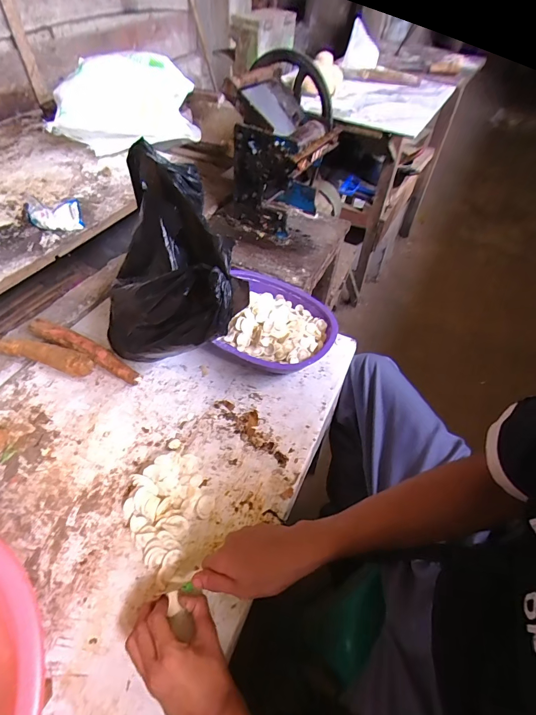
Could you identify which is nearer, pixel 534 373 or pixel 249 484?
pixel 249 484

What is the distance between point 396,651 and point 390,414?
1.091ft

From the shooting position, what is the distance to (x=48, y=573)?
0.465 metres

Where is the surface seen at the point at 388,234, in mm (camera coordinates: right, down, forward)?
(530, -538, 1568)

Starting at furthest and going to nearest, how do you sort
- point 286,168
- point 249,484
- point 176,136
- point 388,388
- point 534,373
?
point 534,373, point 176,136, point 286,168, point 388,388, point 249,484

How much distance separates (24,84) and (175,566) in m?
1.846

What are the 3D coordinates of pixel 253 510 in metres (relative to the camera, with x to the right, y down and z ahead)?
(-0.021, 0.224, 0.524)

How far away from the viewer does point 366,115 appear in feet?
2.813

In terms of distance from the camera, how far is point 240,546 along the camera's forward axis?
0.405 metres

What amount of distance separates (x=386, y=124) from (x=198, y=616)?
1.044m

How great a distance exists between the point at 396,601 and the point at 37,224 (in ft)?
3.492

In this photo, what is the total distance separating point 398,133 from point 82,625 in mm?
1173

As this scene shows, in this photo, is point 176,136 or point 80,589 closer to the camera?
point 80,589

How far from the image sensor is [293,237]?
95.7 centimetres

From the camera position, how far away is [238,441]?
59.2 centimetres

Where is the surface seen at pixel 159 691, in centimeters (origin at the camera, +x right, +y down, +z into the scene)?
(-11.1, 34.1, 36.6)

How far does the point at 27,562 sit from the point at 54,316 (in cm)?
46.5

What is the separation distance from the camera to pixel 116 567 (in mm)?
468

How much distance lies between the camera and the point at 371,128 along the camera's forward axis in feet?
2.869

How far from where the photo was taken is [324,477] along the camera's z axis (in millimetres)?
1098

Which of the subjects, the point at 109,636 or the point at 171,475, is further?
the point at 171,475

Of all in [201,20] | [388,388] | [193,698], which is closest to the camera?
[193,698]

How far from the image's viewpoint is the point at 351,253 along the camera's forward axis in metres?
1.399
